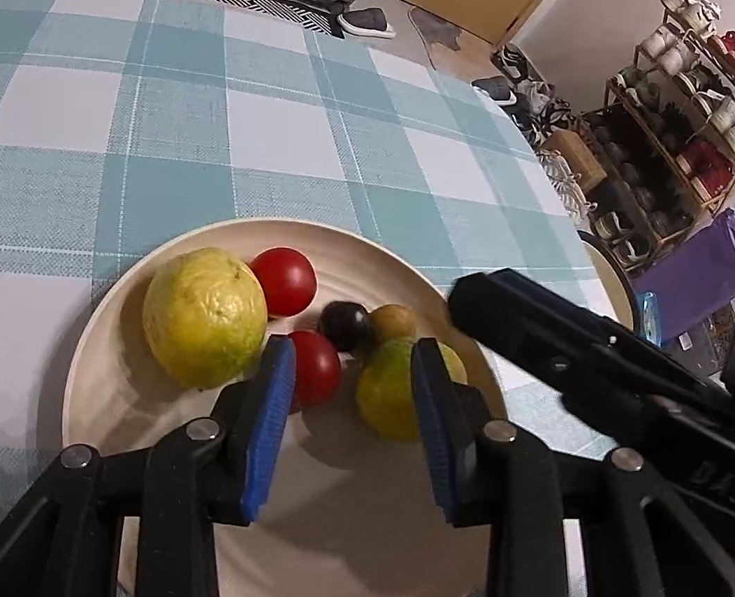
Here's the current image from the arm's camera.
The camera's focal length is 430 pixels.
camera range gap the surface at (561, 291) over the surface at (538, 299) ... 0.258 m
